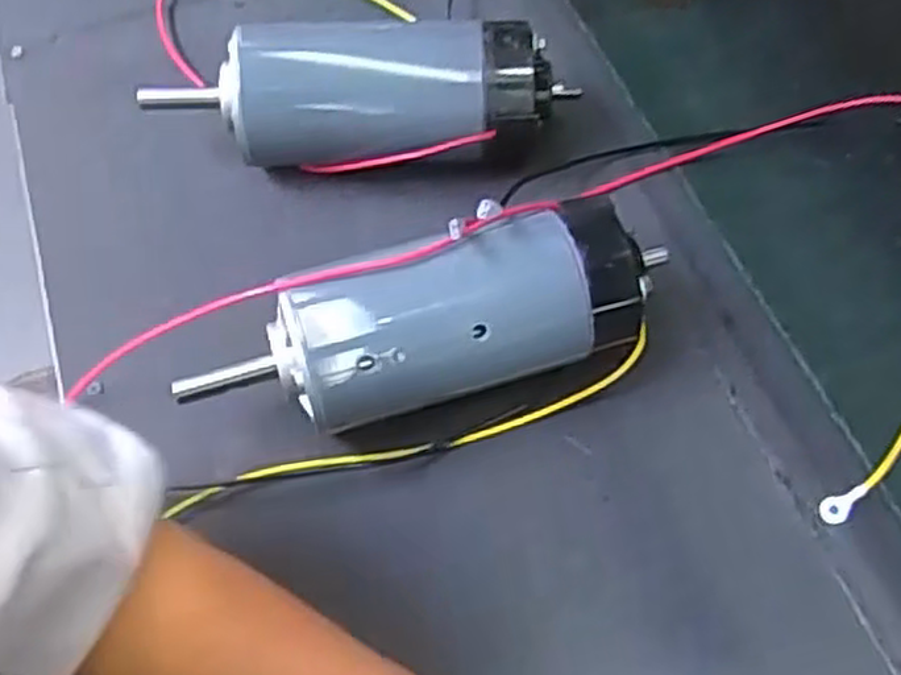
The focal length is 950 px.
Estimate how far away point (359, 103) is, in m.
0.471
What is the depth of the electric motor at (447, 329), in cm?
43.1
